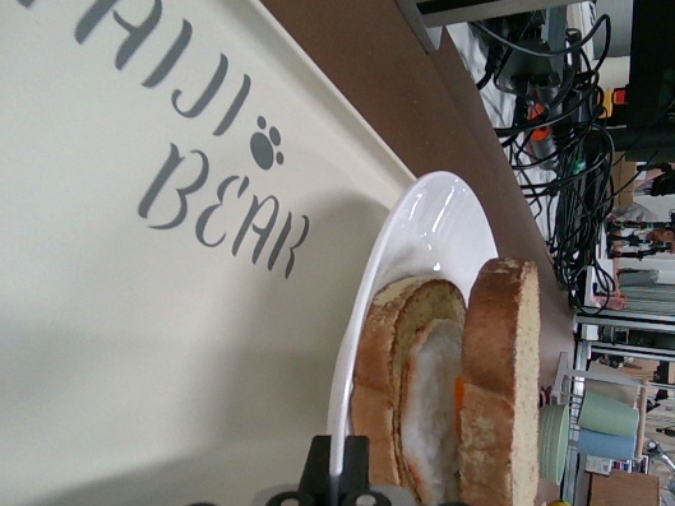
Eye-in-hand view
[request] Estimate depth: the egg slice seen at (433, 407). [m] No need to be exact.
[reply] Maybe 0.19m.
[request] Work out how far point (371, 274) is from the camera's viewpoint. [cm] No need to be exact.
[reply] About 15cm.
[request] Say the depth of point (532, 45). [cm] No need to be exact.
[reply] Estimated at 45cm.
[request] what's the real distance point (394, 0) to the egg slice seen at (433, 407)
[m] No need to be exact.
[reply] Estimated: 0.23m.
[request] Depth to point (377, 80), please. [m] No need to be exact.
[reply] 0.28m, roughly.
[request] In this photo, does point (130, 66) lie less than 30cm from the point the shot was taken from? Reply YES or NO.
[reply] YES.
